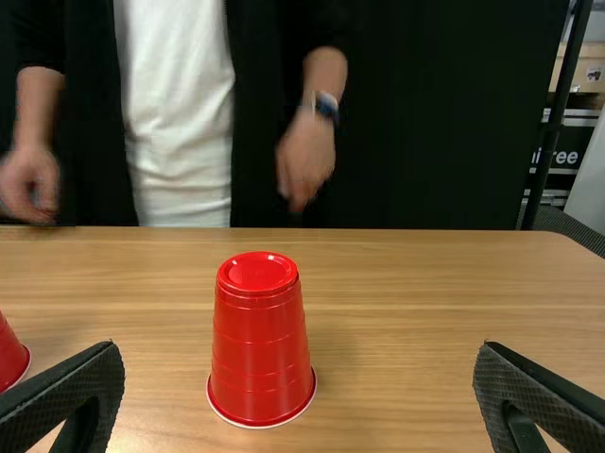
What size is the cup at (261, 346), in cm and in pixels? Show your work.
Physical size ≈ 13.8 cm
Edges: (261, 252), (261, 427)
Size in pixels = 427 - 252 = 175 px
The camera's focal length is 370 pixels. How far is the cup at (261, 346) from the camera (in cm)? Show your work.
Distance = focal length × physical size / size in pixels = 370 × 13.8 / 175 = 29.2 cm
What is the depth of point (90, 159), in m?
0.628
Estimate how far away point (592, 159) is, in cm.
205.0
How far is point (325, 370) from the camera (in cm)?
34.1
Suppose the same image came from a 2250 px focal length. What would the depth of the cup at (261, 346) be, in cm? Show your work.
Distance = focal length × physical size / size in pixels = 2250 × 13.8 / 175 = 177.4 cm
